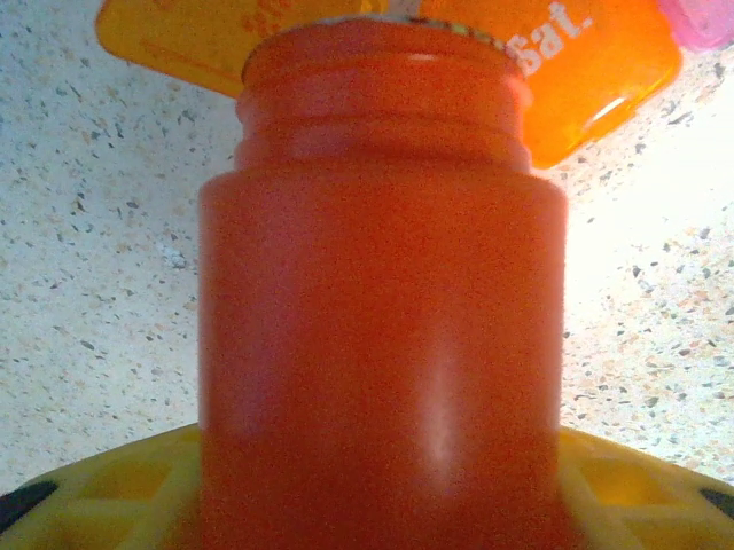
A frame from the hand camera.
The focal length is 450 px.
The orange cylindrical bottle at (379, 311) lies at roughly 4.9 centimetres from the camera.
In this image, the depth of pixel (45, 419) is roughly 20.5 centimetres.
The camera sees pixel (604, 472) at a depth of 6.6 centimetres.
Of pixel (446, 17) and pixel (62, 430), the one farther from the camera is pixel (62, 430).
The camera sees pixel (526, 434) at a depth of 5.6 centimetres.
